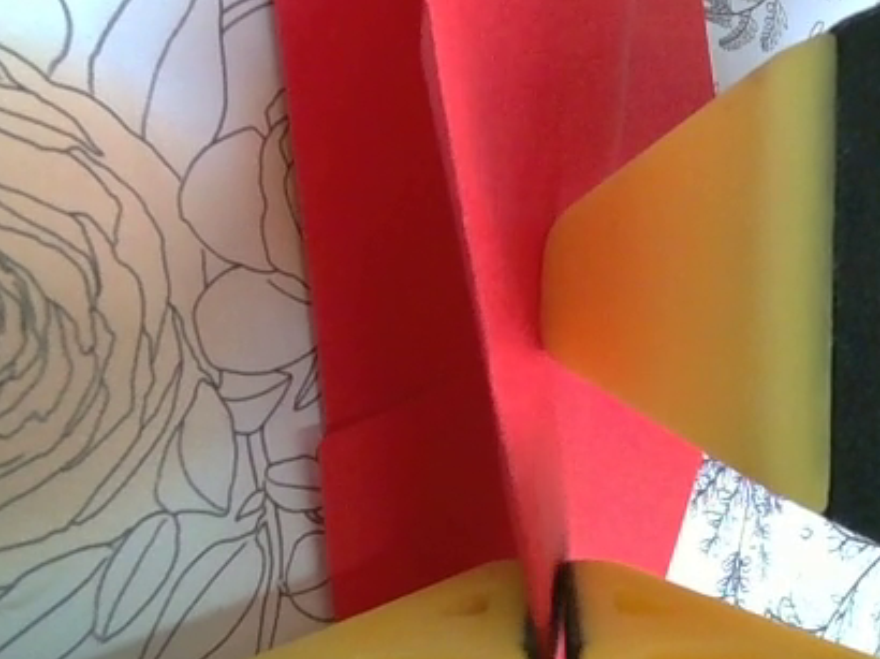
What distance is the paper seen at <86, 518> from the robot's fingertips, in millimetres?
That's about 49 mm.
